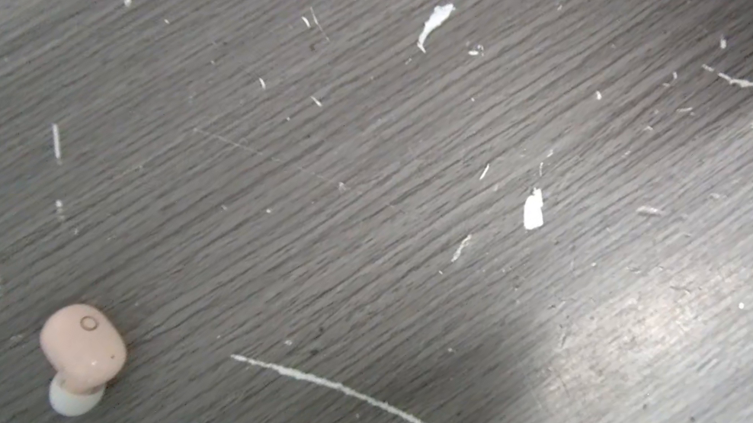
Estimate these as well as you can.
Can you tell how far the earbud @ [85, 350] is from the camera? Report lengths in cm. 13.4 centimeters
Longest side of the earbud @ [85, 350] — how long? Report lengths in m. 0.027 meters
